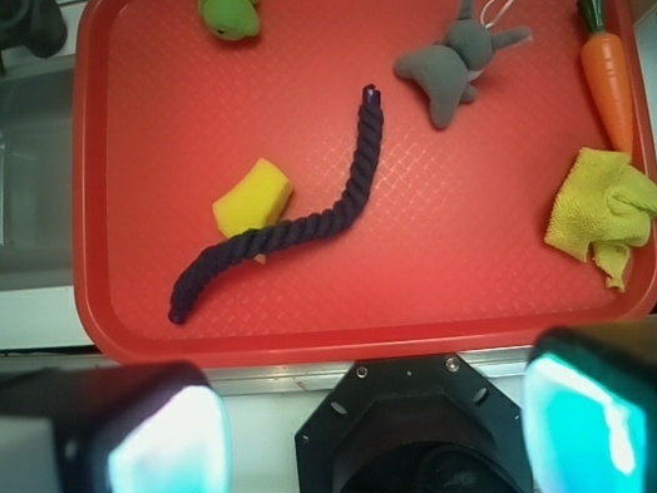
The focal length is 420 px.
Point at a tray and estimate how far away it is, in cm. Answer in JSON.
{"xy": [445, 267], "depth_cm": 28.8}
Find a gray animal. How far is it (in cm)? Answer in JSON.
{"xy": [443, 68], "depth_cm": 26.9}
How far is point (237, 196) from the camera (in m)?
0.27
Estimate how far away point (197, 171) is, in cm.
29.0
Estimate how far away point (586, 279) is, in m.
0.29
